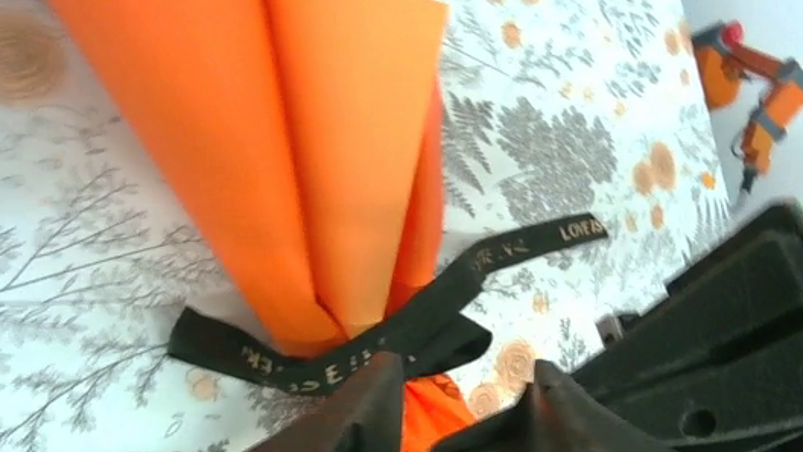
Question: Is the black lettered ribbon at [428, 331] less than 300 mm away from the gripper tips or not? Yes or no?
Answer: yes

